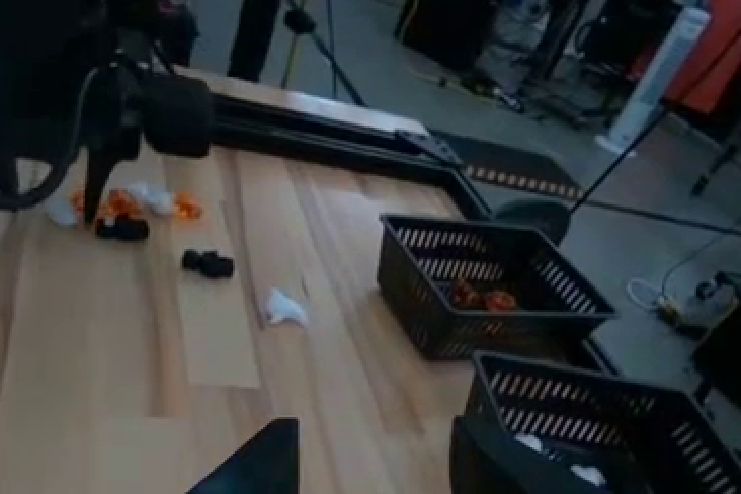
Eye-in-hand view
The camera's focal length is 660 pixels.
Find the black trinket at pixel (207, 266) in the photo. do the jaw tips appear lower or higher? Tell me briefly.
In the photo, the jaw tips appear lower than the black trinket at pixel (207, 266).

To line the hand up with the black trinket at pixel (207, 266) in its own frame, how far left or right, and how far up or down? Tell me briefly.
It's 7.9 centimeters left and 5.9 centimeters down.

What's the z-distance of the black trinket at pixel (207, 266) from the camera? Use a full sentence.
The black trinket at pixel (207, 266) appears at a camera distance of 43.6 centimeters.

